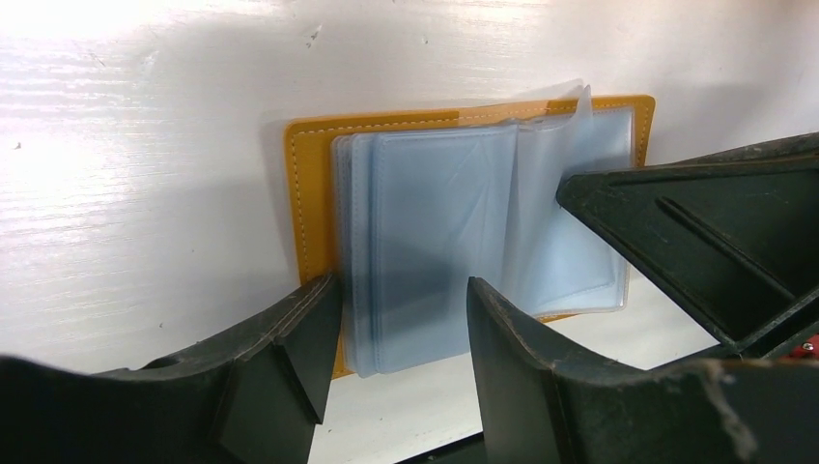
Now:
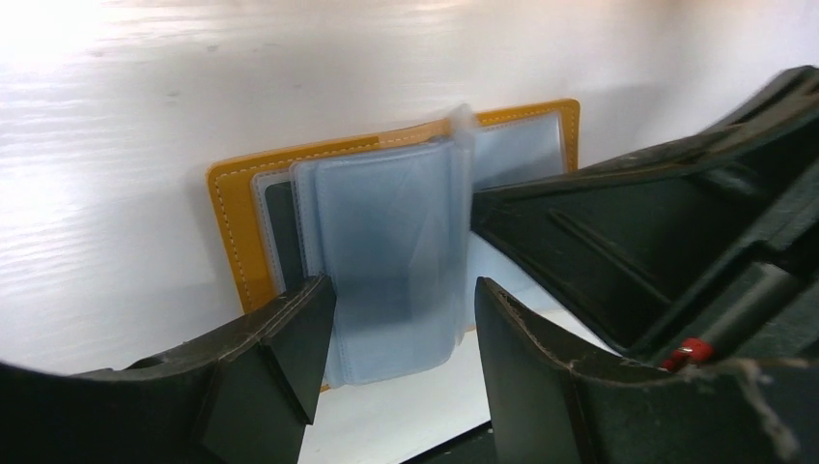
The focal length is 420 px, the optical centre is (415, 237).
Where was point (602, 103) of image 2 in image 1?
[691, 102]
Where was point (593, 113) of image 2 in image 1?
[678, 111]
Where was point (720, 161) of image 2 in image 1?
out of view
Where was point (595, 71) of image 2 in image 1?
[691, 65]
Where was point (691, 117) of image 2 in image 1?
[783, 127]
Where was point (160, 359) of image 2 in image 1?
on the gripper
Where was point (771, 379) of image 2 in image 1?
on the gripper
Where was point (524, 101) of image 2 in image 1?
[614, 91]
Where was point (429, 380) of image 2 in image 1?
hidden
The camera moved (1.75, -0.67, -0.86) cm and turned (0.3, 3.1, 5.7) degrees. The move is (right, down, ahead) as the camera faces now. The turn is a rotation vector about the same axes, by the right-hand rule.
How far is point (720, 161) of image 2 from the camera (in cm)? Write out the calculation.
Same point in image 1: out of view, so can't triangulate
Depth by eye: about 11.5 cm
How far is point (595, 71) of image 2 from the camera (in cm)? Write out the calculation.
Same point in image 1: (691, 65)
Lens distortion: small
With the camera's turn undone = (691, 65) rotated by (-0.3, -3.1, -5.7) degrees = (642, 48)
Disparity in x = 642 - 595 = 47 px
Pixels from centre = 642 - 415 = 227 px
Depth = (focal length * move right - pixels from centre * move ahead) / disparity = (420 * 1.75 - 227 * (-0.86)) / 47 = (735 - (-195.22)) / 47 = 930.22 / 47 = 19.8 cm
